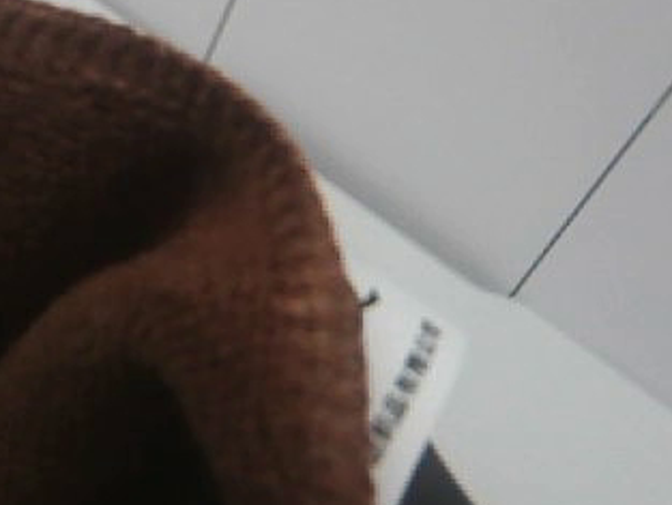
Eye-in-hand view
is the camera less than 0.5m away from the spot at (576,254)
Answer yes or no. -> no
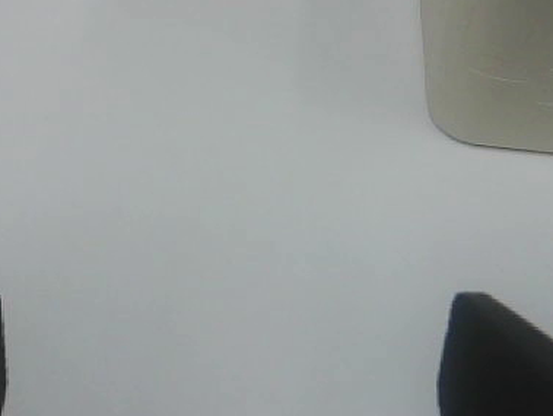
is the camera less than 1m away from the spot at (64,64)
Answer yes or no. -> yes
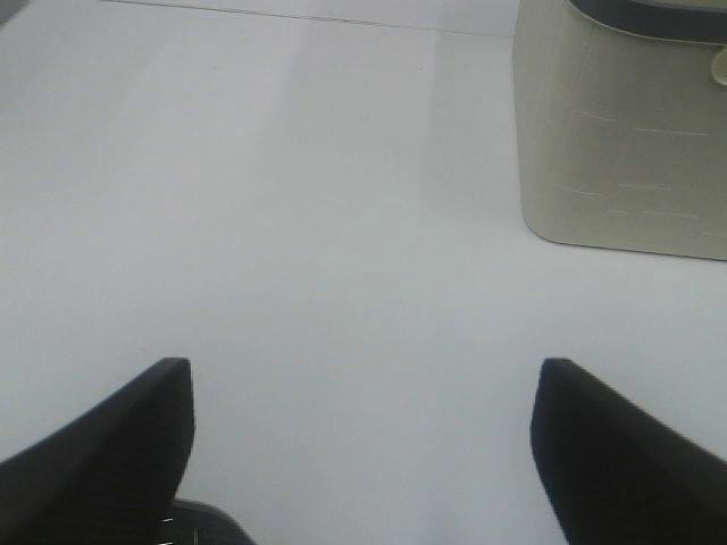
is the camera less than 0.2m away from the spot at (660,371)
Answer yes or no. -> no
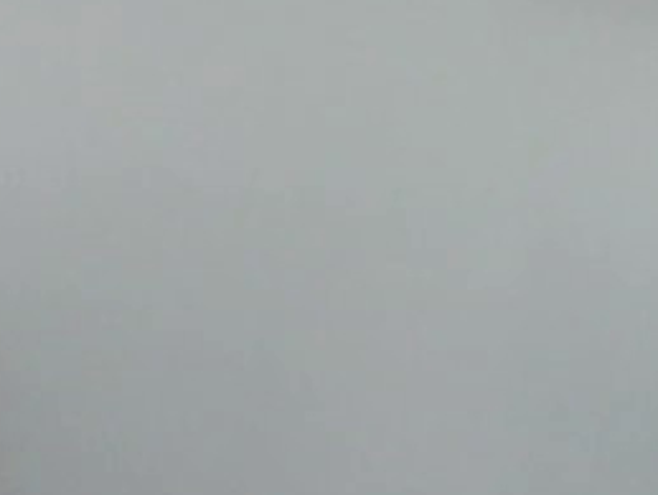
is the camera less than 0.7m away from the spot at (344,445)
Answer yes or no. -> yes
